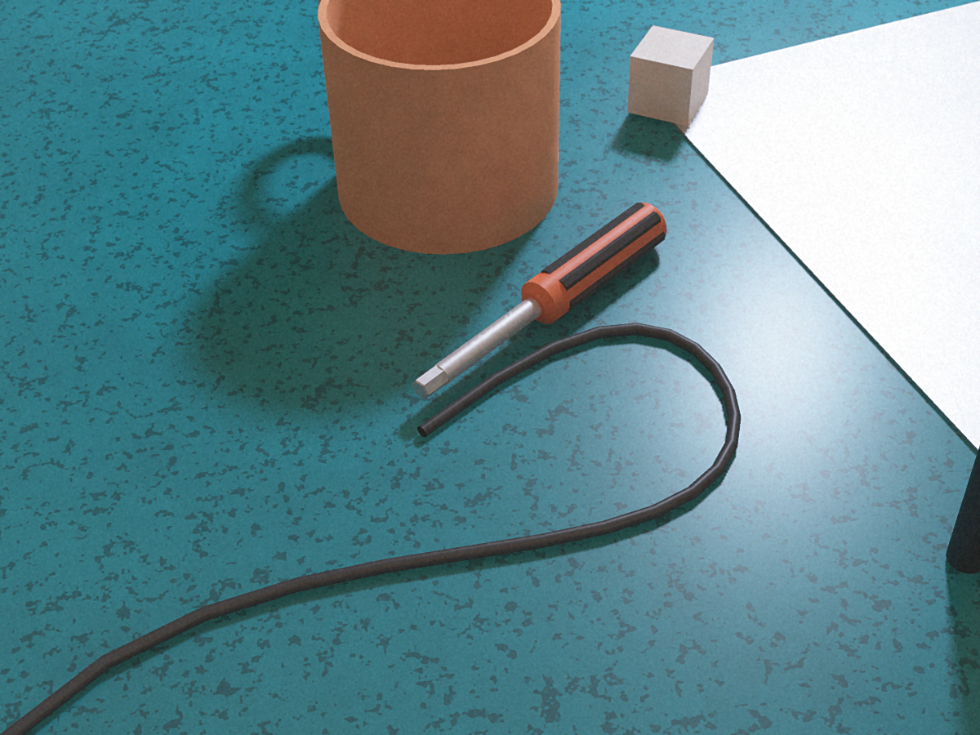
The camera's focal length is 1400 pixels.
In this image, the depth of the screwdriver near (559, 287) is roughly 50 cm.
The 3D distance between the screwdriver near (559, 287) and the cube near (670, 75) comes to 14 cm.
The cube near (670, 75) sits 58 cm from the camera.
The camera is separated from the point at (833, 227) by 54 cm.
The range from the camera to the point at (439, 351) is 50 cm.
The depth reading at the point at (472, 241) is 54 cm.
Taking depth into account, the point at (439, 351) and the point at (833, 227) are 16 cm apart.
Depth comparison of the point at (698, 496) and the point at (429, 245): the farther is the point at (429, 245).
